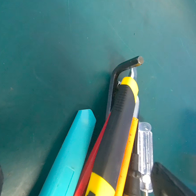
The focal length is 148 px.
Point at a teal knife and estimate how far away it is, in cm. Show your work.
Position in the image: (68, 157)
Edges: (58, 154), (83, 166)
Apparent size = √((83 - 58)² + (166 - 154)²) = 28 px
Real size ≈ 2.5 cm
Depth = focal length × real size / apparent size = 148 × 2.5 / 28 = 13.2 cm
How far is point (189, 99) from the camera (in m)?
0.244
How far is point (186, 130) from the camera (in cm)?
23.0
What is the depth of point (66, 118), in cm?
15.1
